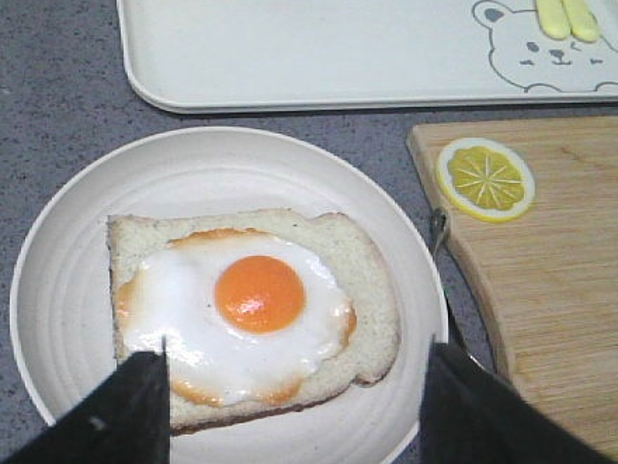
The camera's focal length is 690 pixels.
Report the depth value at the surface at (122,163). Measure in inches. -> Approx. 13.7 inches
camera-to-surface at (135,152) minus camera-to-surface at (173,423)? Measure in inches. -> Approx. 2.7 inches
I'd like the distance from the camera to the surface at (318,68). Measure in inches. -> Approx. 17.6 inches
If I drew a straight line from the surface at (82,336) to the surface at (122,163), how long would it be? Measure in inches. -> Approx. 3.5 inches
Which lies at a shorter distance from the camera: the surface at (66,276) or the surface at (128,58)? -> The surface at (66,276)
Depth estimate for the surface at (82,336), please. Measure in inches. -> Approx. 12.2 inches
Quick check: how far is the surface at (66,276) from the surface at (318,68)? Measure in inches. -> Approx. 8.5 inches
